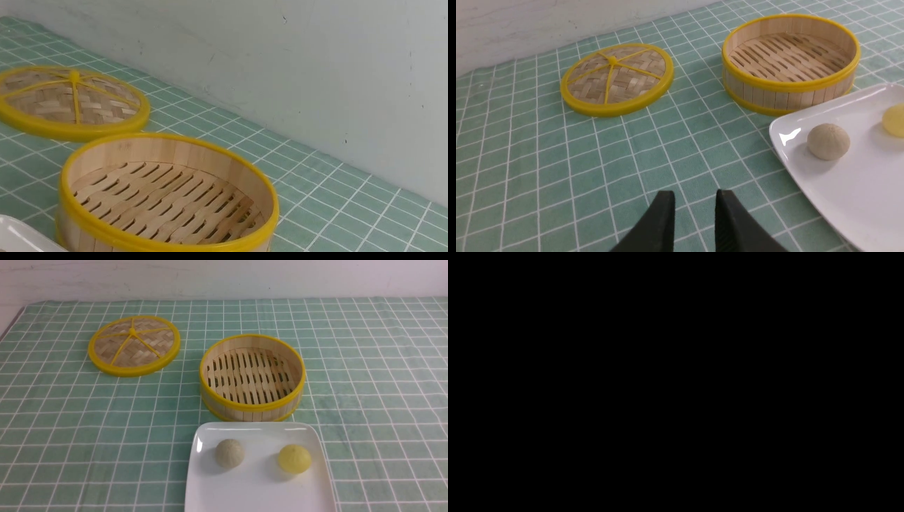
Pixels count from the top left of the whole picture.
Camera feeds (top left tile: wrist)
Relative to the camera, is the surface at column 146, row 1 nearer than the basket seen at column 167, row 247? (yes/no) No.
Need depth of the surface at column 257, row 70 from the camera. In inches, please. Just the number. 35.5
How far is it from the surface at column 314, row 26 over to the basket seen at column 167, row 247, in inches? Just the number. 19.0
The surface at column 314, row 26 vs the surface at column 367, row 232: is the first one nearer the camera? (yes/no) No.
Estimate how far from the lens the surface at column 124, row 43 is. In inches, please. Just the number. 40.8
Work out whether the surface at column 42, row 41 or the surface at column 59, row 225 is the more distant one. surface at column 42, row 41
